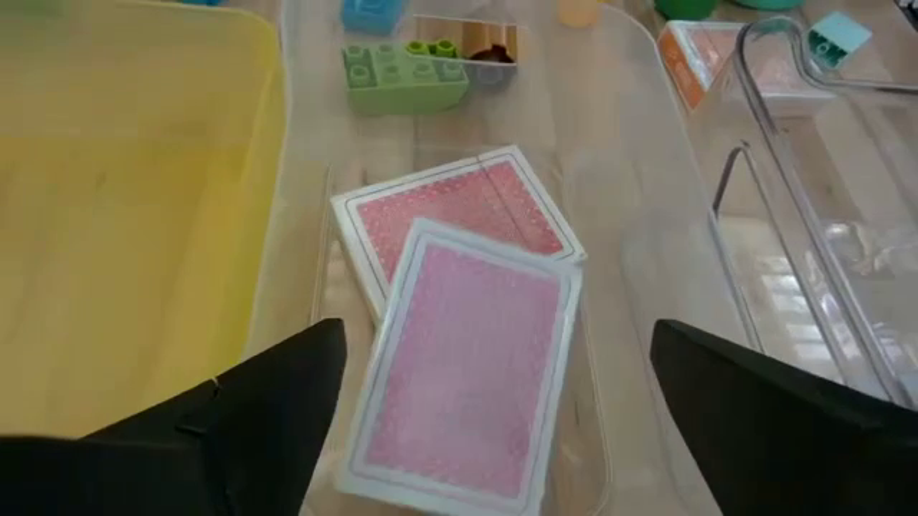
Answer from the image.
(1) If I draw an arrow from the cyan dotted die at (839, 35) to the gripper, does it point right or left?
A) left
B) right
Solution: A) left
(2) If a torch held at the camera lights two identical objects, which ends up lit more weakly, the pink-backed card at (453, 420) or the cyan dotted die at (839, 35)?
A) the pink-backed card
B) the cyan dotted die
Solution: B) the cyan dotted die
(3) If the pink-backed card at (453, 420) slid into the cyan dotted die at (839, 35), which way would the cyan dotted die at (839, 35) get knocked from the camera's view, right or left?
A) right
B) left
Solution: A) right
(4) Sorting objects by depth in ascending order, with depth measured from the camera, which comes first, the cyan dotted die at (839, 35) or the pink-backed card at (453, 420)?
A) the pink-backed card
B) the cyan dotted die
Solution: A) the pink-backed card
